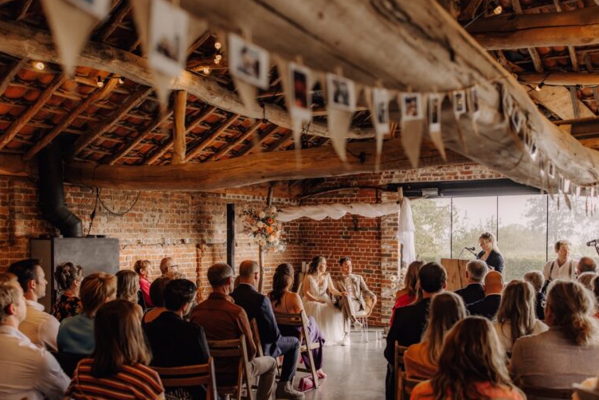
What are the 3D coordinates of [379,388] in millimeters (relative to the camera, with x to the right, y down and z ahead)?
(964, 2268, 6269)

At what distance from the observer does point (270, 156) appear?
5.94 m

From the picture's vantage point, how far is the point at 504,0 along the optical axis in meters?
5.75

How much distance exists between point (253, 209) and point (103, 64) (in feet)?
17.4

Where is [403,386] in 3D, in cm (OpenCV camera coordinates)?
(66, 118, 329)

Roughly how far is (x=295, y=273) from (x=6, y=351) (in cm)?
907

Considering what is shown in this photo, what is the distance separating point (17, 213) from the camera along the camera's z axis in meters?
6.93

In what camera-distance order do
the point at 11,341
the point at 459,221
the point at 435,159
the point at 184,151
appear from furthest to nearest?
the point at 459,221 > the point at 184,151 > the point at 435,159 > the point at 11,341

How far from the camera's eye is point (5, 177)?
696 centimetres

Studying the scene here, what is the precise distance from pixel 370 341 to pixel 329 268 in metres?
2.67

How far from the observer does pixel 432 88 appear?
221 cm

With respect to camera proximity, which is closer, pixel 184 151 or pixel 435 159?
pixel 435 159

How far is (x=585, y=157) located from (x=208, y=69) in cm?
434

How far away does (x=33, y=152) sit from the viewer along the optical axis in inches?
273

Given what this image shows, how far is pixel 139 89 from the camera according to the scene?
263 inches

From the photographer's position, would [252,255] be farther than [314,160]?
Yes

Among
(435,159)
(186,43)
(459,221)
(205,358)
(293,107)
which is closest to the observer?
(186,43)

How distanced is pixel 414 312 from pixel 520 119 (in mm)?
1652

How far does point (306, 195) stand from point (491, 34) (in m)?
7.48

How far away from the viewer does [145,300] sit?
608 cm

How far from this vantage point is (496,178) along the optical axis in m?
9.28

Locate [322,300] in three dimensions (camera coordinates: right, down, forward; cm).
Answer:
(40, 168, 877)

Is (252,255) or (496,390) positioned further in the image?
(252,255)
